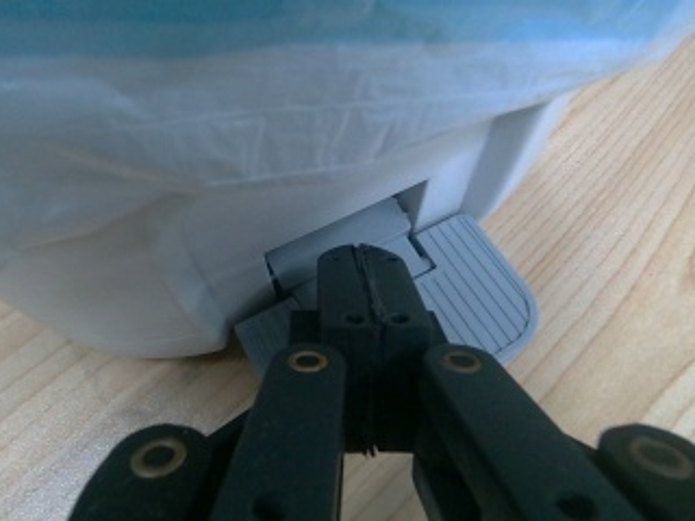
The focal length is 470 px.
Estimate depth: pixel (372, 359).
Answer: 3.0 in from the camera.
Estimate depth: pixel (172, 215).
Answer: 2.7 in from the camera.
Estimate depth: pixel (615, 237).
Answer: 5.7 in from the camera.
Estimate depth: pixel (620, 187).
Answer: 6.0 in from the camera.
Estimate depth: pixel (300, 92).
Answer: 1.7 in from the camera.
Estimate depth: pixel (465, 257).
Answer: 4.9 in from the camera.
